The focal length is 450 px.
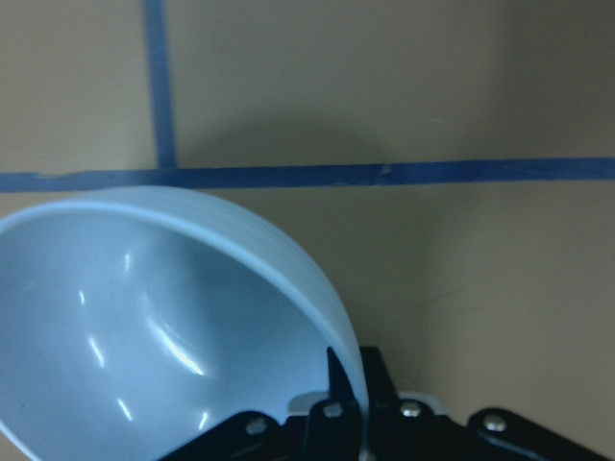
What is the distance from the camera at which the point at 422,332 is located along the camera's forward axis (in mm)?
230

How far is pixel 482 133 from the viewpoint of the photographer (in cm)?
19.5

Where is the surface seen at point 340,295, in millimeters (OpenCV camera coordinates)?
(13, 34, 228)

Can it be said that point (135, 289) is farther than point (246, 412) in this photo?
Yes

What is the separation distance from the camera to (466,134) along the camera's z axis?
0.196 metres

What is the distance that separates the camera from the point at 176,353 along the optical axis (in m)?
0.199

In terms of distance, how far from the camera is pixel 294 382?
0.186 m

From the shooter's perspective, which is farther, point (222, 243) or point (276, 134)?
point (276, 134)

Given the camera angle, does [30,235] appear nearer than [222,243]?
No

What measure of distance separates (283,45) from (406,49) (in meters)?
0.051

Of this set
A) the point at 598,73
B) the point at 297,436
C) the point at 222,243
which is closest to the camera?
the point at 297,436

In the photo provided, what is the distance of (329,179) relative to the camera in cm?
20.8

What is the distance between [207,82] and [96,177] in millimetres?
74

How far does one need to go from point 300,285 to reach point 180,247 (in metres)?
0.067

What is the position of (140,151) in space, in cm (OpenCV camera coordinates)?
(-8.2, -3.7, 21.2)

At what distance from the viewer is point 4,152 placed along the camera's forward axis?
0.717ft

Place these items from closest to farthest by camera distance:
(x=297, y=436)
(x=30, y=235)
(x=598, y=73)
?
(x=297, y=436)
(x=30, y=235)
(x=598, y=73)

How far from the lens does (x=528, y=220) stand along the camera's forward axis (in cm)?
20.6

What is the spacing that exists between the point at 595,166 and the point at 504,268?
2.33 inches

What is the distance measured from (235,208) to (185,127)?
0.206ft

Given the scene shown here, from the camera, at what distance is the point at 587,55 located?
18.0 cm

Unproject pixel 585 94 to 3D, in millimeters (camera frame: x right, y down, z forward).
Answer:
(112, -56, 186)

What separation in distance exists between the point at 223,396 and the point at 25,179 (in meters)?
0.144
